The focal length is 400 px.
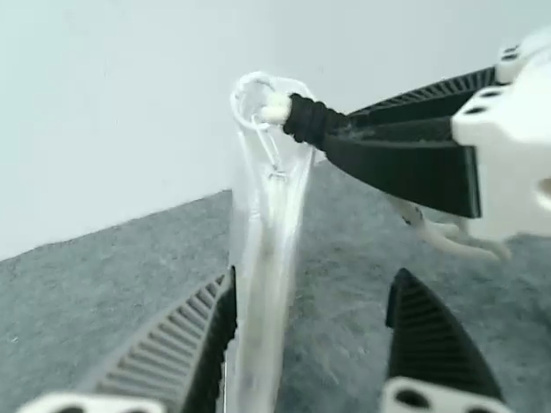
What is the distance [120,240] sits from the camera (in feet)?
1.578

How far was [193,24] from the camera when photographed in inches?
17.72

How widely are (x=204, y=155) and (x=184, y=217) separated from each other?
0.299 feet

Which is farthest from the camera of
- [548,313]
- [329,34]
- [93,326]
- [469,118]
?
[329,34]

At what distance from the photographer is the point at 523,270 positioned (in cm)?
32.4

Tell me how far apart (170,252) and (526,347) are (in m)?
0.344

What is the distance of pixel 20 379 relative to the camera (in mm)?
348

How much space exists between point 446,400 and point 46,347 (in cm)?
40.1

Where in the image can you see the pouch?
(267, 251)

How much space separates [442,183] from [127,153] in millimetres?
450

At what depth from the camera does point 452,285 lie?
1.053 ft

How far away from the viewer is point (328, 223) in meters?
0.409

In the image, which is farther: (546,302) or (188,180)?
(188,180)

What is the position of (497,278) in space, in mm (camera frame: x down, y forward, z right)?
(57, 321, 178)

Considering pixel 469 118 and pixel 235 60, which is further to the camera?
pixel 235 60

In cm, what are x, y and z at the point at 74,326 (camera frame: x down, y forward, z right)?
(11.7, 38.8, -19.5)

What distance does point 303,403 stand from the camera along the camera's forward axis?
0.263 m

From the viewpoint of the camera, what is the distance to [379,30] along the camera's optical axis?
0.533 m
